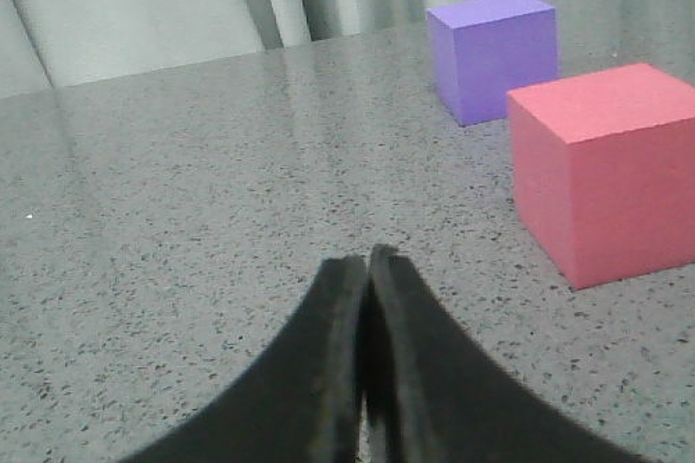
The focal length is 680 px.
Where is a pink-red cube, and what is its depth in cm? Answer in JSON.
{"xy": [623, 150], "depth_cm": 22.6}
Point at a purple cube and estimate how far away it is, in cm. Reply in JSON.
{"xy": [494, 43], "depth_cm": 38.1}
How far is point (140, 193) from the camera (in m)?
0.383
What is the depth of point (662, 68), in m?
0.433
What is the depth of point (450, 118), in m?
0.413
